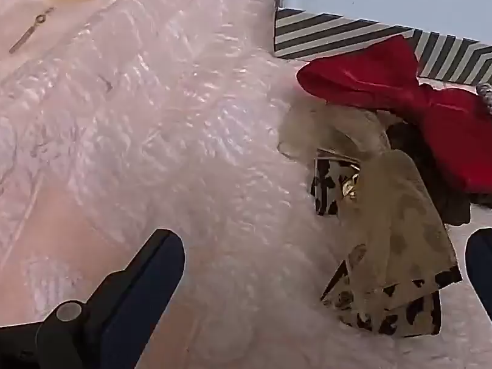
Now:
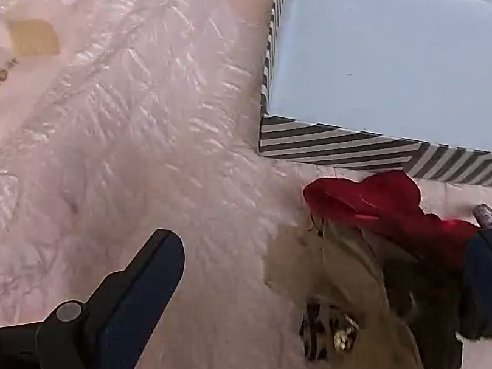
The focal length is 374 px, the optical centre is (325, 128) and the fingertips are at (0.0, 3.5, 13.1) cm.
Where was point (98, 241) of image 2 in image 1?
[128, 115]
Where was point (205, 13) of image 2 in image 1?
out of view
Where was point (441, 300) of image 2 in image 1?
[444, 154]
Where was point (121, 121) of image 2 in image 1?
[154, 28]
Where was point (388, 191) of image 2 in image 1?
[385, 60]
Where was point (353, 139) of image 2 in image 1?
[353, 28]
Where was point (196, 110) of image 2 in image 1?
[219, 27]
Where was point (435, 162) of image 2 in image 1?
[430, 53]
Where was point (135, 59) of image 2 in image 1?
out of view
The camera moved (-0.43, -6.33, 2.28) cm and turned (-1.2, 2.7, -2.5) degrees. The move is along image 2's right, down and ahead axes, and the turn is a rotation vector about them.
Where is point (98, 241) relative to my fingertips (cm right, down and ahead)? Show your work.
Same point in image 1: (128, 115)
Lens distortion: too large to triangulate
Depth by eye ≈ 13.6 cm
Right of the camera ≈ -9.9 cm
Down from the camera ≈ 4.9 cm
From the fingertips = (right, down, depth) − fingertips = (-9.9, 4.9, 13.6) − (0.0, 3.5, 13.1) = (-9.9, 1.4, 0.5) cm
Would the fingertips close on that exact spot? no
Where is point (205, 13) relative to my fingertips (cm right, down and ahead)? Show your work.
Same point in image 1: out of view, so can't triangulate
Depth by eye ≈ 23.9 cm
Right of the camera ≈ -8.2 cm
Down from the camera ≈ -7.9 cm
From the fingertips = (right, down, depth) − fingertips = (-8.2, -7.9, 23.9) − (0.0, 3.5, 13.1) = (-8.2, -11.4, 10.8) cm
Would the fingertips close on that exact spot? no
